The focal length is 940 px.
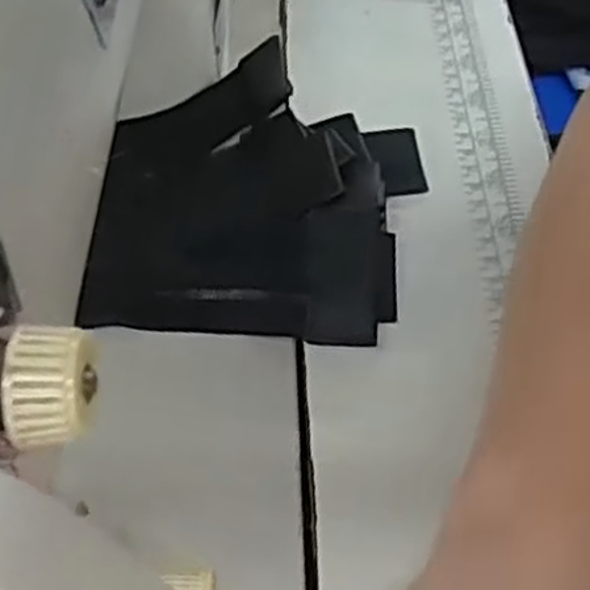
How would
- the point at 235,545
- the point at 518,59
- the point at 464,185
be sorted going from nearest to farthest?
1. the point at 235,545
2. the point at 464,185
3. the point at 518,59

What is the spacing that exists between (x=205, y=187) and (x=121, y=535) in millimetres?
149

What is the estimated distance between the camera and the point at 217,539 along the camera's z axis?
1.040 feet

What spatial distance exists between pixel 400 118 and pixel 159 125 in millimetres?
108

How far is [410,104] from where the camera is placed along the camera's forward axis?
1.388 ft

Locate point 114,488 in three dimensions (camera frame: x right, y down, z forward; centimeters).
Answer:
(-6.2, 6.6, 32.8)

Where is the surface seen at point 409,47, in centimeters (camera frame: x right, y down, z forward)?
(5.6, -12.2, 45.4)

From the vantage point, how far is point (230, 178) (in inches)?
15.68

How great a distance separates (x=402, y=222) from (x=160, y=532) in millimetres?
159

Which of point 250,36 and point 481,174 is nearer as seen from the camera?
point 481,174

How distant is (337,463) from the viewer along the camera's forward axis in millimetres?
334

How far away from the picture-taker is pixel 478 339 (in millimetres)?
357

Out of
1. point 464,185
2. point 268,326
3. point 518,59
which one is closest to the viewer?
point 268,326

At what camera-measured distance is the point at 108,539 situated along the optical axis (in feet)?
1.041

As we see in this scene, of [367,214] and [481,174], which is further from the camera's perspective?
[481,174]

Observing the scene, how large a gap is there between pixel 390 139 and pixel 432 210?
41 millimetres

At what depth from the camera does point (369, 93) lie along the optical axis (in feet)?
1.398

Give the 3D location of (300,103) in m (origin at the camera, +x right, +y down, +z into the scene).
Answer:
(0.002, -0.088, 0.422)

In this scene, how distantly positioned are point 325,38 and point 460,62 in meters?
0.067

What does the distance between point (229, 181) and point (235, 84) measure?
0.046m

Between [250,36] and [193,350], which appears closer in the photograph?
[193,350]

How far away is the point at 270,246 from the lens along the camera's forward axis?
1.166 feet

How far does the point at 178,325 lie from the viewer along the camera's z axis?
362mm
